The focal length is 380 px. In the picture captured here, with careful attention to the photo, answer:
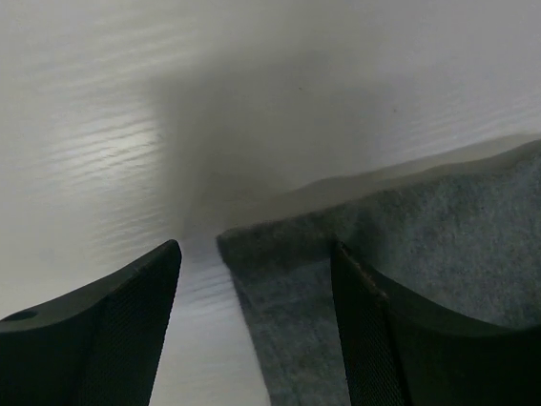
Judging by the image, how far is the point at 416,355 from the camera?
6.3 centimetres

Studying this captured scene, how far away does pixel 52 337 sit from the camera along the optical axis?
2.47 inches

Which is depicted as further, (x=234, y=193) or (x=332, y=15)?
(x=234, y=193)

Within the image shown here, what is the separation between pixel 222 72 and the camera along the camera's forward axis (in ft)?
0.46

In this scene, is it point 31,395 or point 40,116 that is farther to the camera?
point 40,116

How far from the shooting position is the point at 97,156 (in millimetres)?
148

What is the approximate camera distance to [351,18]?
0.450 ft

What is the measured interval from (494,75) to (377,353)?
4.84 inches

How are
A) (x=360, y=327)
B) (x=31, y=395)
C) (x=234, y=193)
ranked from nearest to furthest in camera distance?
1. (x=31, y=395)
2. (x=360, y=327)
3. (x=234, y=193)

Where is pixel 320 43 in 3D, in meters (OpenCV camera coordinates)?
(0.018, -0.059, 0.139)

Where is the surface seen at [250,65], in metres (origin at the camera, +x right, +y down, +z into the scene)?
(-0.007, -0.051, 0.140)

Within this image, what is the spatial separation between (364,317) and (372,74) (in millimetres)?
94

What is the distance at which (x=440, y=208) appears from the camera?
0.16 metres

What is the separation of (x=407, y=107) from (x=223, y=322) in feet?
0.41

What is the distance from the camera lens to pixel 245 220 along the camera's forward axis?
0.528 feet

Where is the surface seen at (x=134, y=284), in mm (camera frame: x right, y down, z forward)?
(-37, 22, 100)

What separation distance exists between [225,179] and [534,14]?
5.26 inches

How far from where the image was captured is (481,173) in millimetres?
159

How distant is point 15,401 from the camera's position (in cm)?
5.8

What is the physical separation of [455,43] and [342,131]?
54 mm

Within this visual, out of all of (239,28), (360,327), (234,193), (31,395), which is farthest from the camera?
(234,193)

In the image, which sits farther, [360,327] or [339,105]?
[339,105]

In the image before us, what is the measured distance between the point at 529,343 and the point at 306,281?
12.8cm
